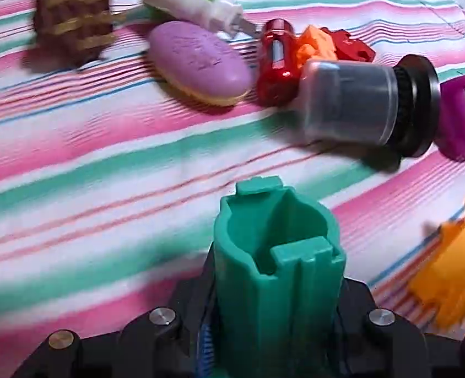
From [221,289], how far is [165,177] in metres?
0.080

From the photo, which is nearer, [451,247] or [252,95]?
[451,247]

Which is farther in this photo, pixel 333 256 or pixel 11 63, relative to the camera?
pixel 11 63

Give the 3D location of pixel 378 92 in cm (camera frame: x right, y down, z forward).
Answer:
(6.9, -4.6, 14.7)

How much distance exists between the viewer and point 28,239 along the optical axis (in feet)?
0.399

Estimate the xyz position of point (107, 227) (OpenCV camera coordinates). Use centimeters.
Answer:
(-5.1, 1.6, 13.2)

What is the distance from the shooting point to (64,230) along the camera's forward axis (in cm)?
12.8

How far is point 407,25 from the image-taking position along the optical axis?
294mm

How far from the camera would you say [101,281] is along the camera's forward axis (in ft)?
0.389

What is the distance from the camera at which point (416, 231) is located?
5.90 inches

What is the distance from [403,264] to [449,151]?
10.0 centimetres

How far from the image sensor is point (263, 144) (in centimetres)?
17.0

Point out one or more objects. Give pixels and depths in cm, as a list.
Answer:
- black jar (361, 106): 15.0 cm
- brown brush (75, 17): 16.0 cm
- orange clip (463, 276): 11.3 cm
- red tube (277, 61): 18.2 cm
- striped bedspread (3, 163): 14.0 cm
- lilac soap (199, 61): 16.8 cm

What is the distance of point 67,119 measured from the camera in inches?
6.38

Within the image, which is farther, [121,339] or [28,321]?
[28,321]

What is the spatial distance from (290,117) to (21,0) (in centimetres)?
26.2

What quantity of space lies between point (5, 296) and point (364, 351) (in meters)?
0.125

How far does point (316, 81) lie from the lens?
15.2 centimetres
